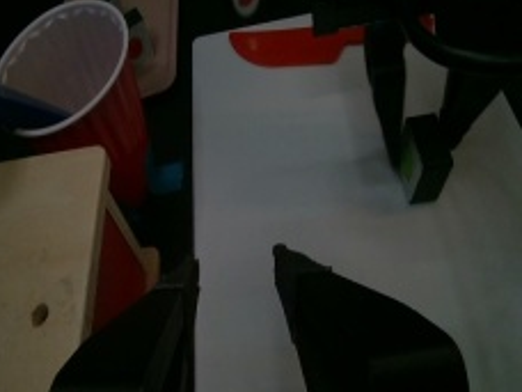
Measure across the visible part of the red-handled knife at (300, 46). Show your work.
Real size ≈ 12.0 cm
Edges: (235, 49), (356, 44)
Apparent size = √((356 − 235)² + (49 − 44)²) = 121 px
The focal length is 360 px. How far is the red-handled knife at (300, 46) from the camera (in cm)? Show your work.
Distance from the camera = focal length × real size ÷ apparent size = 360 × 12.0 ÷ 121 = 35.7 cm
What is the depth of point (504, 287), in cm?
24.5
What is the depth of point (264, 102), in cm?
33.9
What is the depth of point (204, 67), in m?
0.367
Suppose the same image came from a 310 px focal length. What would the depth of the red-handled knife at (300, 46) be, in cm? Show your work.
Distance from the camera = focal length × real size ÷ apparent size = 310 × 12.0 ÷ 121 = 30.7 cm
